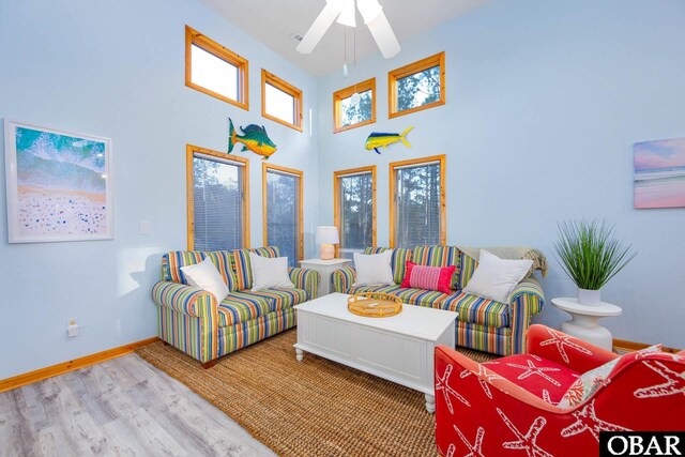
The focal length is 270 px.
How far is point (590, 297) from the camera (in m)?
2.26
